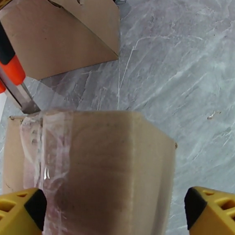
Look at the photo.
<question>Tell me how the hand must move, in its own frame, to be at the knife at (1, 63). Give it in inches. Tell me briefly.</question>
<answer>3.0 inches to the left, 2.8 inches up and 1.4 inches forward, relative to the hand.</answer>
